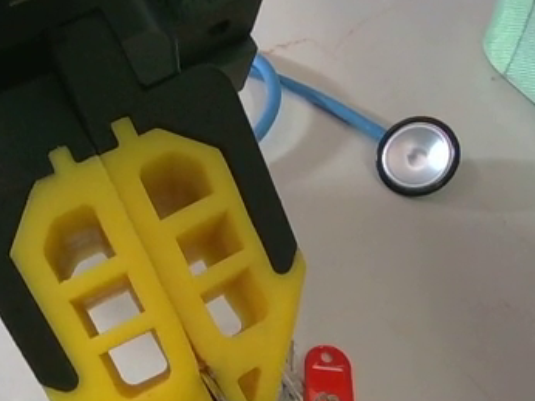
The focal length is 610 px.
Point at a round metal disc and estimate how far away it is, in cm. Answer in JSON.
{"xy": [421, 146], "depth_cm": 33.9}
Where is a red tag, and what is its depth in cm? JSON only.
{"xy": [328, 366], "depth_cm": 27.9}
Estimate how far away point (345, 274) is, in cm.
31.5
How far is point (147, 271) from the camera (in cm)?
10.1
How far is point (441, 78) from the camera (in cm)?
39.9
